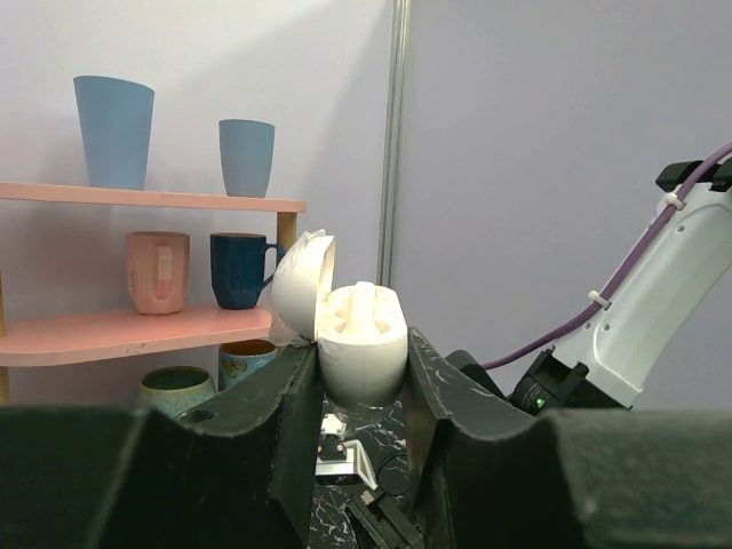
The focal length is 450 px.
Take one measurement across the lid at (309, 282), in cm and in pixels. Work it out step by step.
Real size ≈ 1.7 cm
Opposite edges: (274, 273), (331, 289)
Apparent size = √((331 − 274)² + (289 − 273)²) = 59 px
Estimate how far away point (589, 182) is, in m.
0.773
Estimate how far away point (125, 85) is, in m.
0.515
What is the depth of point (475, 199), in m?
0.939
